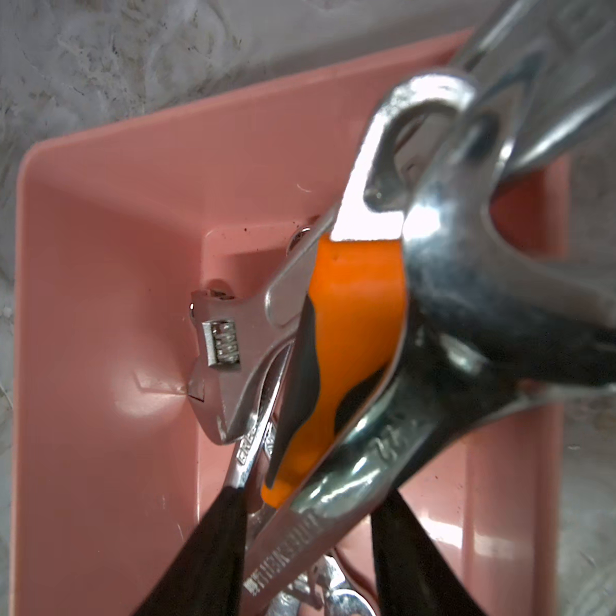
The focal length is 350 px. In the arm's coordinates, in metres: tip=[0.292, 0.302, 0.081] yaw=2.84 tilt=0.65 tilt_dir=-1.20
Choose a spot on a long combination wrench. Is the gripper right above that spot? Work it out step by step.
Long combination wrench: pixel (305, 527)
Where the gripper would land: (312, 503)
Gap right in the picture ≈ 0.002 m
Gap up in the picture ≈ -0.003 m
Picture right, in the arm's axes = (cos(yaw), sin(yaw)) = (cos(2.84), sin(2.84)) = (-0.955, 0.297)
Picture up, in the arm's axes = (-sin(yaw), cos(yaw)) = (-0.297, -0.955)
Move = gap right · picture right + gap up · picture up = 0.002 · (-0.955, 0.297) + (-0.003) · (-0.297, -0.955) = (-0.001, 0.003) m
Target = tip + move = (0.292, 0.302) + (-0.001, 0.003) = (0.291, 0.305) m
Length of the move = √((-0.001)² + 0.003²) = 0.003 m
Lined up (within 0.02 m)? 0.003 < 0.02, so yes
